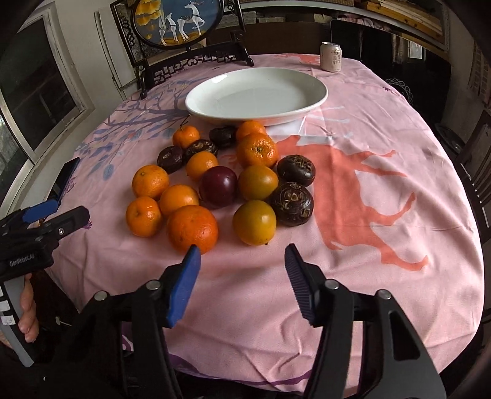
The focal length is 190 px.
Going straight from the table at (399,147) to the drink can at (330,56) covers 14 inches.
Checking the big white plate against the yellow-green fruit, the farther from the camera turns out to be the big white plate.
